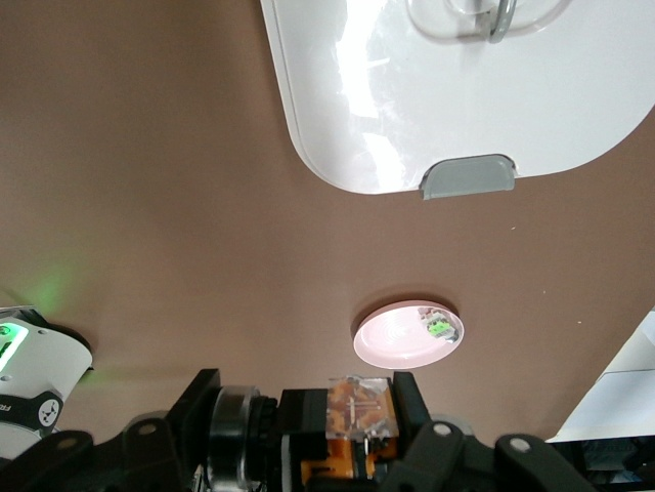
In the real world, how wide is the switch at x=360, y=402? To fit around the switch at x=360, y=402, the fingers should spread 22 mm.
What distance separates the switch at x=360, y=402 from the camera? The switch at x=360, y=402 appears at a camera distance of 134 mm.
